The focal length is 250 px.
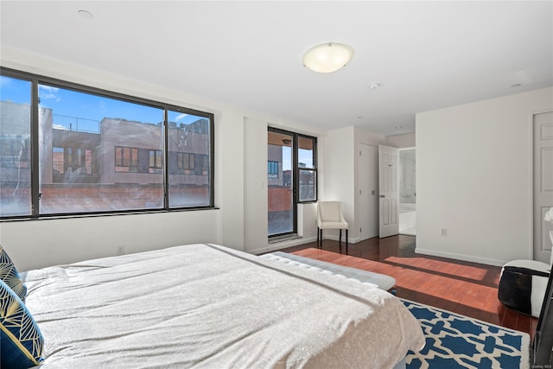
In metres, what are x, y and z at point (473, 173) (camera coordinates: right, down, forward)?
(3.12, -0.18, 4.02)

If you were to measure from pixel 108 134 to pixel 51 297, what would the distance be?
242cm

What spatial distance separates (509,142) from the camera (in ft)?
12.2

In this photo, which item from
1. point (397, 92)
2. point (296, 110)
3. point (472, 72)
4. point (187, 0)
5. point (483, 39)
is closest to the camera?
point (187, 0)

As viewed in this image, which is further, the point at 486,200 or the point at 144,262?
the point at 486,200

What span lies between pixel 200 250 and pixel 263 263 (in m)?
0.68

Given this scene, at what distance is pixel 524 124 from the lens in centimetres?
360

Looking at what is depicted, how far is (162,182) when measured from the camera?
11.9 feet

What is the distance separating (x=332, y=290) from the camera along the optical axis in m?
1.45

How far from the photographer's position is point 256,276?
1.67 meters

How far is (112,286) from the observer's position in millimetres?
1503

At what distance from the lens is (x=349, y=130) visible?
5508 millimetres

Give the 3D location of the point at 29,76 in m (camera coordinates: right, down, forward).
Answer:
(-2.59, -1.13, 2.66)

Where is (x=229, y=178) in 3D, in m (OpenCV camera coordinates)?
(-0.76, -0.10, 4.12)

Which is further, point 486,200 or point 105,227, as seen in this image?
point 486,200

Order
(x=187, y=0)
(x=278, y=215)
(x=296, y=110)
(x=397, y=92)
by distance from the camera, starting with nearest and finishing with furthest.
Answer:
(x=187, y=0) < (x=397, y=92) < (x=296, y=110) < (x=278, y=215)

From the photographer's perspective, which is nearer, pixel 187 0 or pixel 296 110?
pixel 187 0

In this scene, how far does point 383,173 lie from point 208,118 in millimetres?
4124

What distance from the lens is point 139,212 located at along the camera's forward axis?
10.9 ft

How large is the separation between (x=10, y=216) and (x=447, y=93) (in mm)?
5435

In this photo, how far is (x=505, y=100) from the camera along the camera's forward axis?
12.2ft

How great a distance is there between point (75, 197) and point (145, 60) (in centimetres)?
176

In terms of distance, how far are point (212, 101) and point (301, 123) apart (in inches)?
78.8
